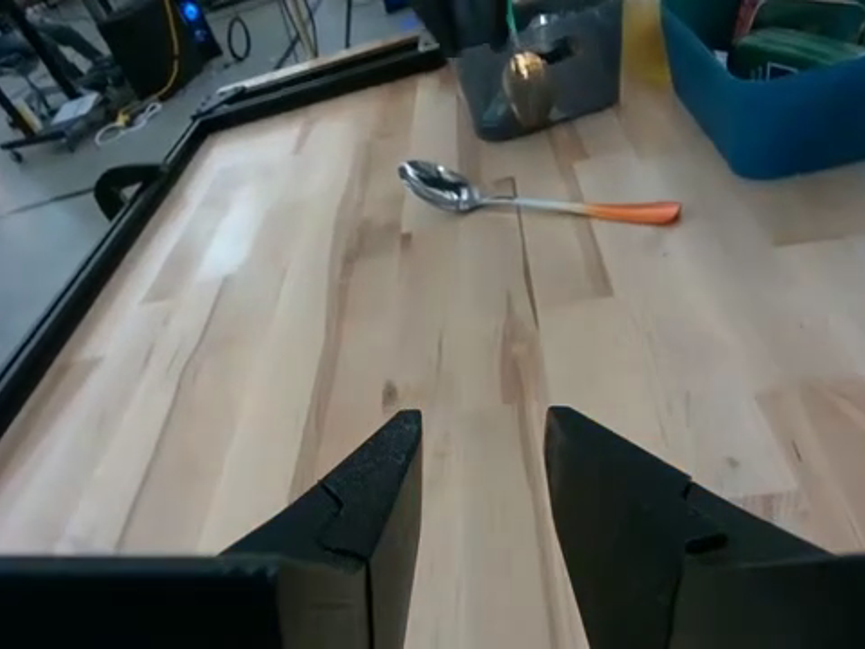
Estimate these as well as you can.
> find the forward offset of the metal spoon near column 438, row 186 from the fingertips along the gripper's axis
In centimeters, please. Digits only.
34.6
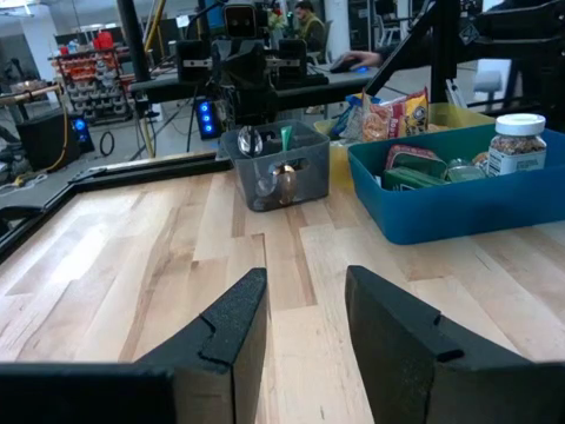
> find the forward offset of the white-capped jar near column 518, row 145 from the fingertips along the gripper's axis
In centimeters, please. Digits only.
30.4
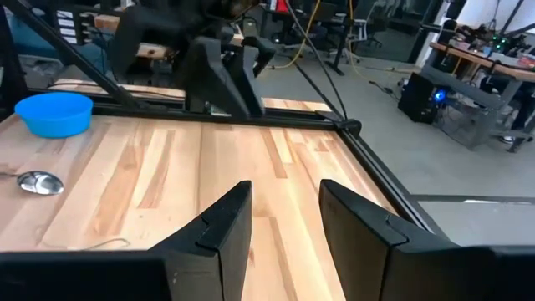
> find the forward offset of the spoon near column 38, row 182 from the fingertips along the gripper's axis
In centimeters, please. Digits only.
25.6
